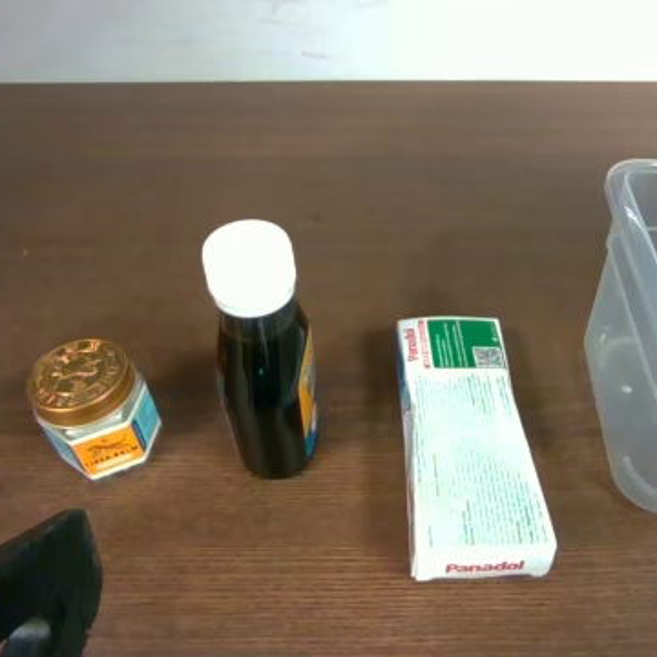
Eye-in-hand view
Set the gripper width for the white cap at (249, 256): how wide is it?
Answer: approximately 1.1 in
